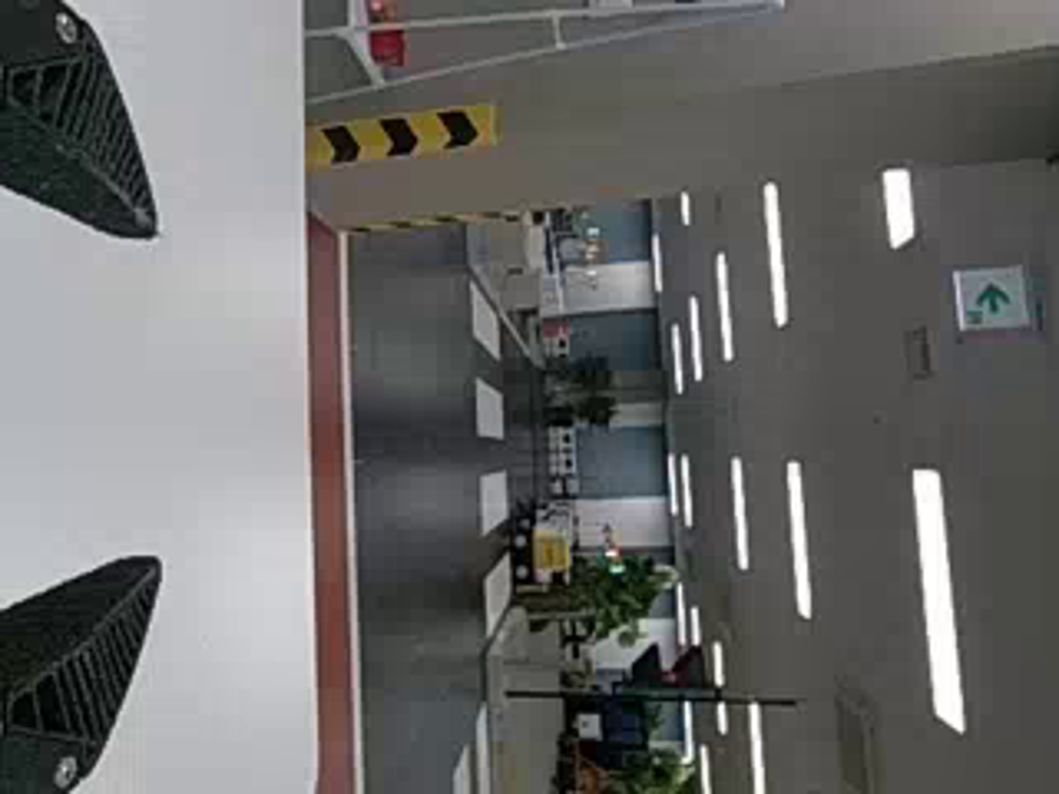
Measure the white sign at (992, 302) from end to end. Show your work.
Real size ≈ 22.2 cm
Edge pixels: (992, 269), (992, 329)
Size in the image = 329 − 269 = 60 px
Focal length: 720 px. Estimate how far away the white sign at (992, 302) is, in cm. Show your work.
Distance from the camera = focal length × real size ÷ size in the image = 720 × 22.2 ÷ 60 = 266.4 cm
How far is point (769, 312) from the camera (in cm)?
665.7
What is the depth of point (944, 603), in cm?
345.2
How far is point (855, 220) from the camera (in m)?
4.360
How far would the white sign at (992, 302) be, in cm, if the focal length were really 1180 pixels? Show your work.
Distance from the camera = focal length × real size ÷ size in the image = 1180 × 22.2 ÷ 60 = 436.6 cm
